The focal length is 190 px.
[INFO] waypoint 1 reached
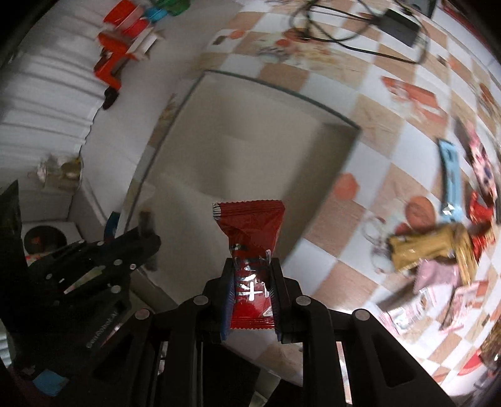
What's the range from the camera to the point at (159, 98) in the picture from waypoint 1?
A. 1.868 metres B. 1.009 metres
B

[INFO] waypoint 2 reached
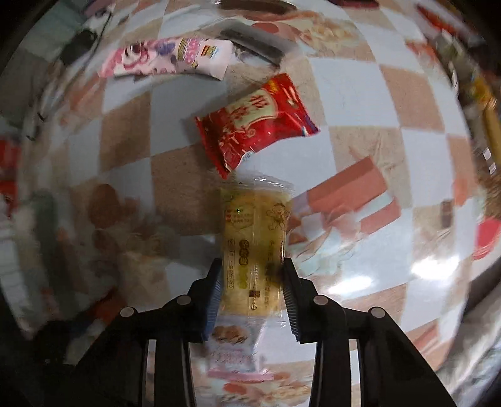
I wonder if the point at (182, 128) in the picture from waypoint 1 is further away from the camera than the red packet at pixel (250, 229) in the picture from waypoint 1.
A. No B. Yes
B

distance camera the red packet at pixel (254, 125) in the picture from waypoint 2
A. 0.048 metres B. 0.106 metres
B

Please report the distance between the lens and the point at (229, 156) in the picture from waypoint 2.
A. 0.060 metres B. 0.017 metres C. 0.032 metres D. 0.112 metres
D

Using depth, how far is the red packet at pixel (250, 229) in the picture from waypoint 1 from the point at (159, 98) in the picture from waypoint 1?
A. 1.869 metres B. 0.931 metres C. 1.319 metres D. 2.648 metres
C

